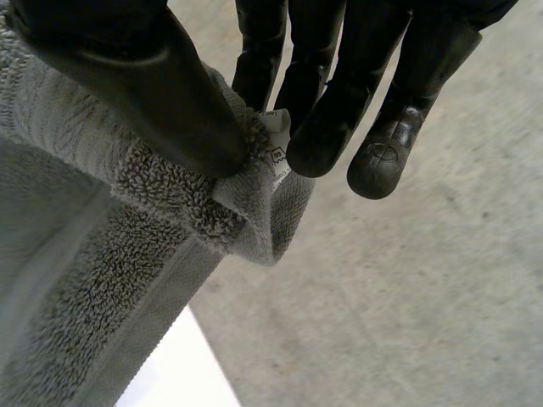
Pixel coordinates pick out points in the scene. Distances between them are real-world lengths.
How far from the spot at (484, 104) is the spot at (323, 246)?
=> 396 mm
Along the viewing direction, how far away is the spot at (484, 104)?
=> 608 mm
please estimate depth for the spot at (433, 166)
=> 621 mm
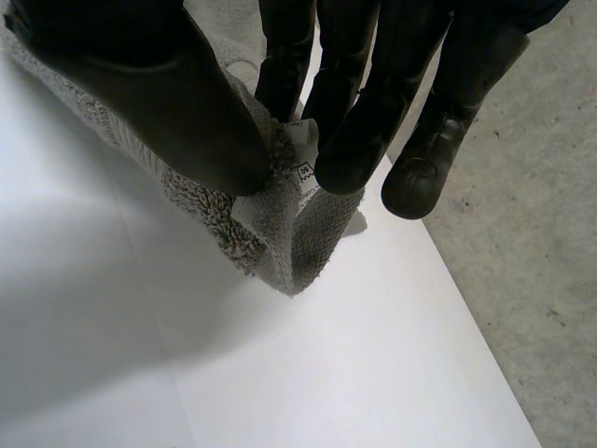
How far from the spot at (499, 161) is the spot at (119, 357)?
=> 590 mm
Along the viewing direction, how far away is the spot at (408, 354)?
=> 365 mm
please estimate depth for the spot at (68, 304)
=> 157 mm
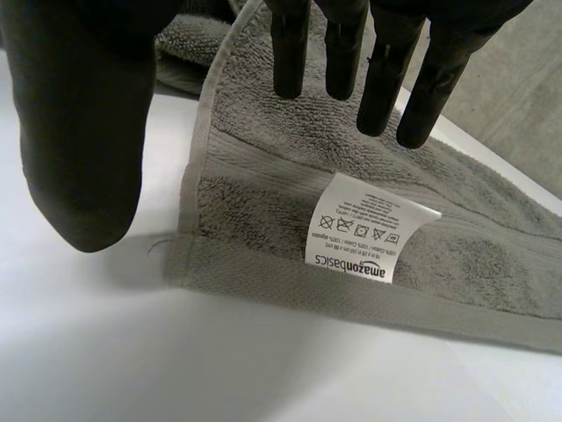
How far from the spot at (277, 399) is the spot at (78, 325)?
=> 66 mm
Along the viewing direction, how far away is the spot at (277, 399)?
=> 110 mm
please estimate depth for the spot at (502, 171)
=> 529 mm
